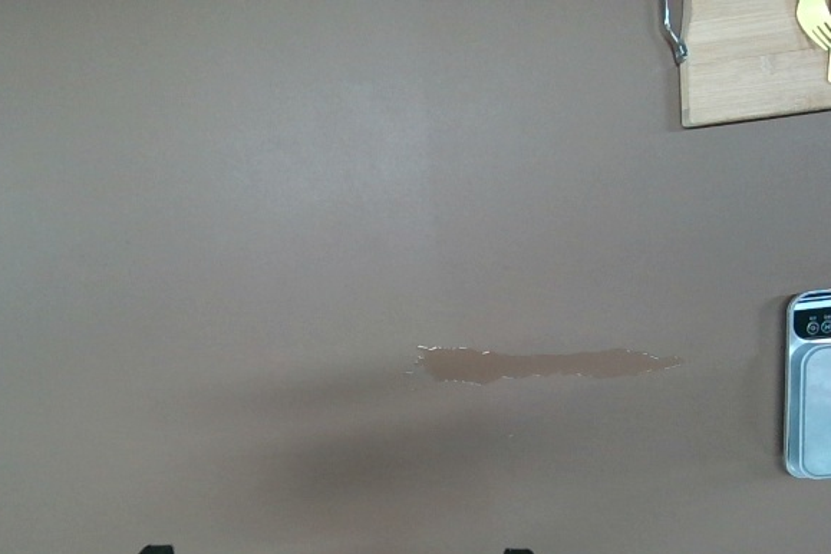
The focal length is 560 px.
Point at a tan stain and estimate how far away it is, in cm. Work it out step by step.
Position in the image: (459, 365)
Endpoints: (419, 364), (669, 368)
Apparent size = √((669 − 419)² + (368 − 364)²) = 250 px
Physical size ≈ 26.7 cm
Depth = focal length × physical size ÷ apparent size = 560 × 26.7 ÷ 250 = 59.8 cm
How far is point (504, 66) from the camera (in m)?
0.535
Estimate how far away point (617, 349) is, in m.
0.588
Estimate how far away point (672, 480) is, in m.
0.615
